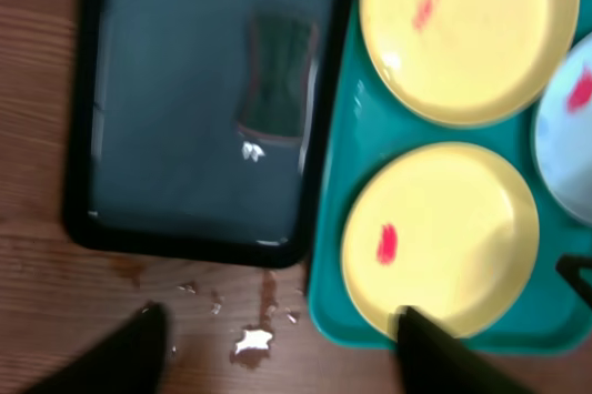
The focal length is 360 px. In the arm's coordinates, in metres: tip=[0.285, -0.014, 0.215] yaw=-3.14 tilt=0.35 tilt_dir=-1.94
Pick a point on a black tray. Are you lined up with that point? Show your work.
Black tray: at (96, 234)
Going straight down, the gripper lands at: (249, 200)
Gap right in the picture ≈ -0.122 m
Gap up in the picture ≈ -0.025 m
Picture right, in the arm's axes = (cos(yaw), sin(yaw)) = (cos(-3.14), sin(-3.14)) = (-1.000, -0.002)
Picture up, in the arm's axes = (-sin(yaw), cos(yaw)) = (0.002, -1.000)
Move = gap right × picture right + gap up × picture up = -0.122 × (-1.000, -0.002) + (-0.025) × (0.002, -1.000) = (0.122, 0.025) m
New position = tip + move = (0.285, -0.014) + (0.122, 0.025) = (0.407, 0.011) m
Distance to move = √(0.122² + 0.025²) = 0.125 m
Lined up (within 0.02 m)? 0.125 ≥ 0.02, so no
